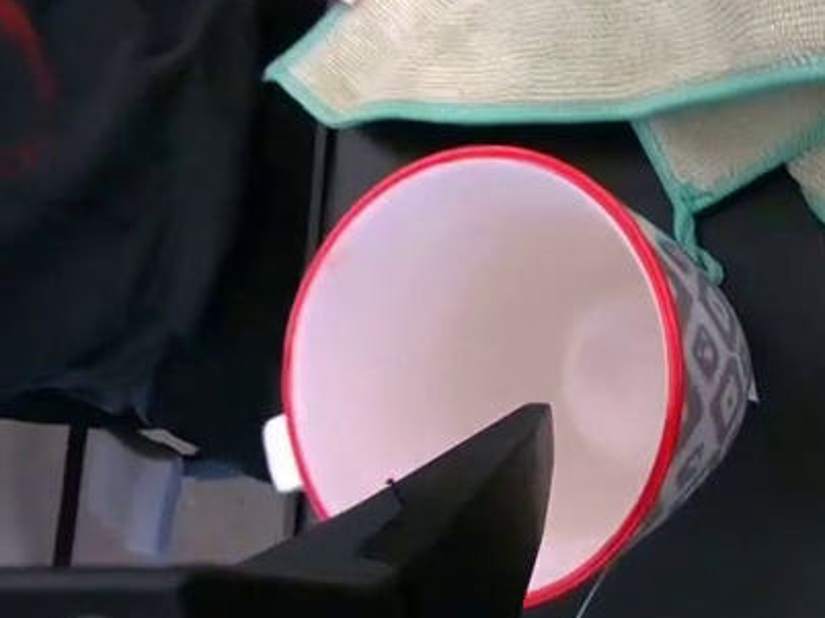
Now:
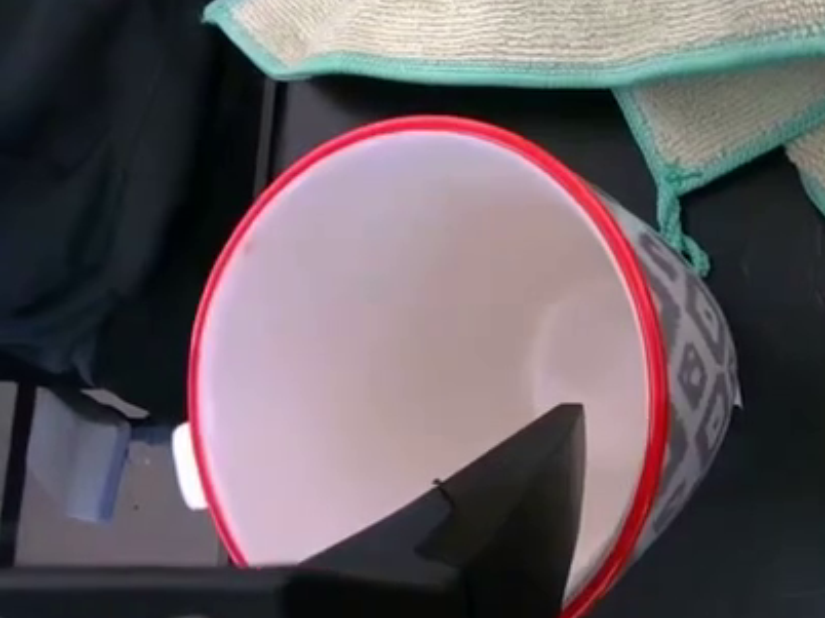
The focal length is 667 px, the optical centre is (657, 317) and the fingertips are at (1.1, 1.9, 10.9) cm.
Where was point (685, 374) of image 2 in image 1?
[698, 349]
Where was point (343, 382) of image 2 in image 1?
[407, 382]
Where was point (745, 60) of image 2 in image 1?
[746, 90]
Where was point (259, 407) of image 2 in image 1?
[343, 400]
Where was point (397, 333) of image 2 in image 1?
[451, 339]
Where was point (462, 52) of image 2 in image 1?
[496, 95]
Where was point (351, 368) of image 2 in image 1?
[413, 370]
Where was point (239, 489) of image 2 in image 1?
[327, 470]
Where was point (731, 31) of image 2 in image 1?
[731, 66]
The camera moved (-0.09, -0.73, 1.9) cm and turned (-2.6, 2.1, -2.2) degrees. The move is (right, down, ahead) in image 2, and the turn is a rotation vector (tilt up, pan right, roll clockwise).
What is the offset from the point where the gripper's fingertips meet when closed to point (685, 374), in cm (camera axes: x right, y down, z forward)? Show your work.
In image 1: (698, 349)
Lens distortion: small
With the camera's turn undone = (698, 349) rotated by (2.6, -2.1, 2.2) degrees = (673, 320)
Parallax in y = 320 − 374 = -54 px
Pixels from centre = 320 − 317 = 3 px
Depth = (focal length × move down − pixels from centre × move ahead) ÷ parallax = (667 × (-0.73) − 3 × 1.9) ÷ (-54) = (-486.91 − 5.7) ÷ (-54) = -492.61 ÷ (-54) = 9.1 cm
Right of the camera = (x − centre x) × depth ÷ focal length = (685 − 657) × 9.1 ÷ 667 = 0.4 cm
Down from the camera = (y − centre y) × depth ÷ focal length = (374 − 317) × 9.1 ÷ 667 = 0.8 cm
From the fingertips = (right, down, depth) − fingertips = (0.4, 0.8, 9.1) − (1.1, 1.9, 10.9) = (-0.7, -1.1, -1.8) cm
Is that point where the fingertips would close? maybe
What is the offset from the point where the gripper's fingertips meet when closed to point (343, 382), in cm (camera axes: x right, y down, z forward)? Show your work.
In image 1: (407, 382)
Lens distortion: small
With the camera's turn undone = (407, 382) rotated by (2.6, -2.1, 2.2) degrees = (378, 342)
Parallax in y = 342 − 382 = -40 px
Pixels from centre = 342 − 317 = 25 px
Depth = (focal length × move down − pixels from centre × move ahead) ÷ parallax = (667 × (-0.73) − 25 × 1.9) ÷ (-40) = (-486.91 − 47.5) ÷ (-40) = -534.41 ÷ (-40) = 13.4 cm
Right of the camera = (x − centre x) × depth ÷ focal length = (343 − 657) × 13.4 ÷ 667 = -6.3 cm
Down from the camera = (y − centre y) × depth ÷ focal length = (382 − 317) × 13.4 ÷ 667 = 1.3 cm
From the fingertips = (right, down, depth) − fingertips = (-6.3, 1.3, 13.4) − (1.1, 1.9, 10.9) = (-7.4, -0.6, 2.5) cm
Is that point where the fingertips would close? no
